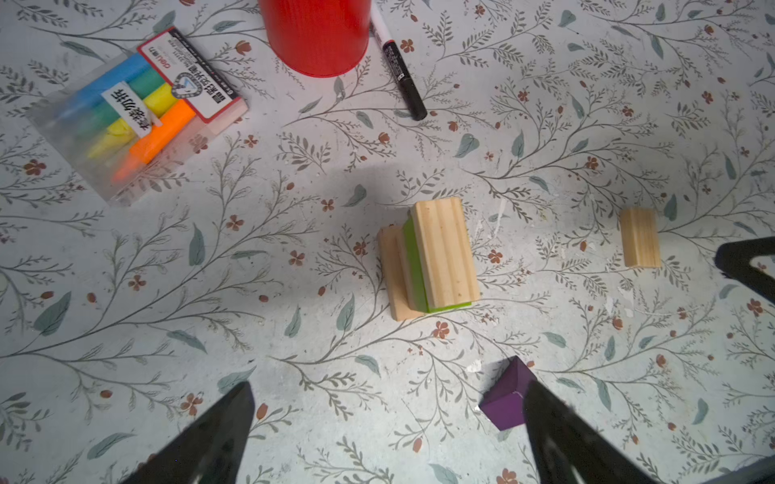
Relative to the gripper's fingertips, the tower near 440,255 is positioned 3 cm right, 1 cm up and 8 cm forward.
